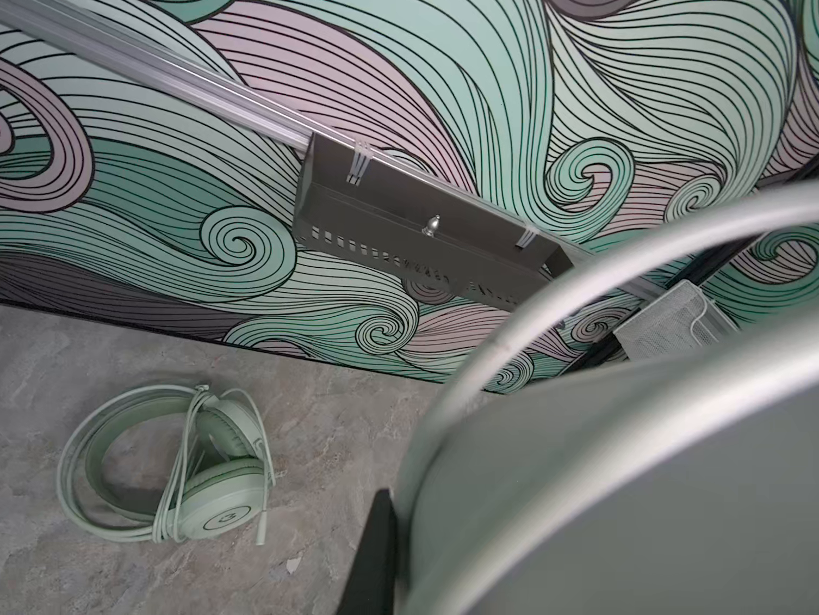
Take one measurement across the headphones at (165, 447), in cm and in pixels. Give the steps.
Real size ≈ 18.3 cm
Edges: (164, 539), (167, 384)
Size in the image = sqrt((167 - 164)^2 + (539 - 384)^2) = 155 px
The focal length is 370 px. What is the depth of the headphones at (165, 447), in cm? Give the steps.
Depth = focal length * real size / size in the image = 370 * 18.3 / 155 = 43.7 cm
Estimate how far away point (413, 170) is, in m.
0.487
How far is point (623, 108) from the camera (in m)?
0.490
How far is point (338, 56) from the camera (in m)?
0.409
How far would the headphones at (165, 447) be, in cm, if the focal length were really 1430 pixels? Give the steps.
Depth = focal length * real size / size in the image = 1430 * 18.3 / 155 = 168.8 cm
